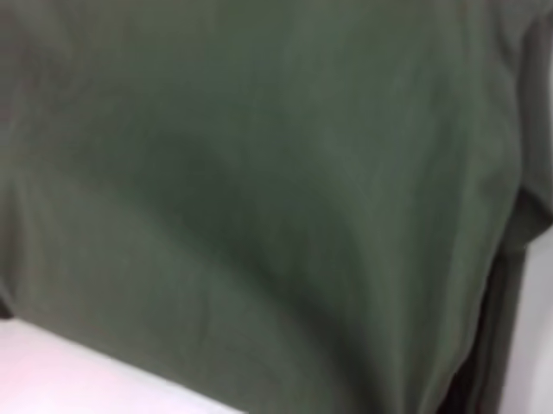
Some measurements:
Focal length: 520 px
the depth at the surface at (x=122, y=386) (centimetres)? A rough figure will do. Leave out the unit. 26
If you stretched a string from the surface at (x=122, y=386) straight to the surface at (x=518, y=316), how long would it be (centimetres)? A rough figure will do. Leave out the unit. 18
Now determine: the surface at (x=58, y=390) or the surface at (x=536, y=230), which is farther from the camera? surface at (x=58, y=390)
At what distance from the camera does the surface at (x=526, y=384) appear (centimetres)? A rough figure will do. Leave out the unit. 18
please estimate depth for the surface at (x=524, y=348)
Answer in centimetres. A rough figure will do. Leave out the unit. 18
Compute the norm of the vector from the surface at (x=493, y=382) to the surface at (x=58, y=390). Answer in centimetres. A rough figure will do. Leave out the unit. 21
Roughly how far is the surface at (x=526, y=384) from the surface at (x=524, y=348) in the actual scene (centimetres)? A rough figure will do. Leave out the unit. 1
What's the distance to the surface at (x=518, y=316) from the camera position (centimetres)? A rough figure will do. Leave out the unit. 18
